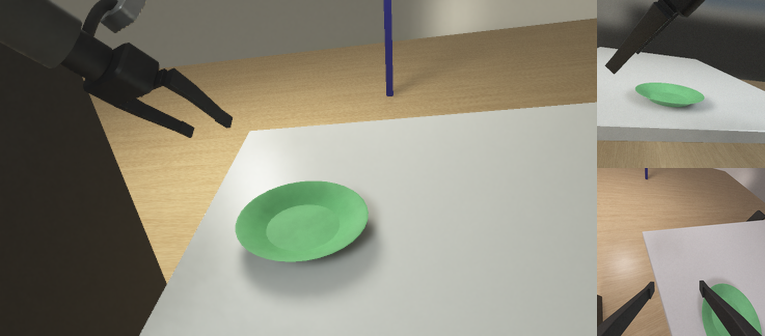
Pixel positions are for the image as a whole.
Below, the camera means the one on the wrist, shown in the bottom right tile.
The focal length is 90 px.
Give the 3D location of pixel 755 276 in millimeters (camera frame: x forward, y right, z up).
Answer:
(385, 301, -101)

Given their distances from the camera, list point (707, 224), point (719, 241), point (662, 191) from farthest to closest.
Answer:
point (662, 191), point (707, 224), point (719, 241)

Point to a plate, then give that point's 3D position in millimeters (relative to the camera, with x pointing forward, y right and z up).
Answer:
(735, 302), at (295, 172, -159)

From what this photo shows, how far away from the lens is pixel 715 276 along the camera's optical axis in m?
0.333

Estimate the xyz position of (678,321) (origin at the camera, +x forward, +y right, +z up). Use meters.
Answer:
(0.233, -0.006, -0.172)

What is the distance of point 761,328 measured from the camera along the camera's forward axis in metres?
0.279

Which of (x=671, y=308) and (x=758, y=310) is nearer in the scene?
(x=671, y=308)

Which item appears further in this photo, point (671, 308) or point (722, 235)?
point (722, 235)

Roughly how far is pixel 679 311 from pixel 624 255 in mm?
995

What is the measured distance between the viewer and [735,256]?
1.372 feet

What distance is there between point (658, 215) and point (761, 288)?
1531 mm

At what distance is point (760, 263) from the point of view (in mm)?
439

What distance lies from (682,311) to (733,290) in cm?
17.5

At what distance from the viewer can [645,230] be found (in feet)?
4.214

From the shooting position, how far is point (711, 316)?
254 mm

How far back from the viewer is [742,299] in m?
0.296

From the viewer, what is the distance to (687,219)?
1.687 m

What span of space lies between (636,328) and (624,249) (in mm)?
758
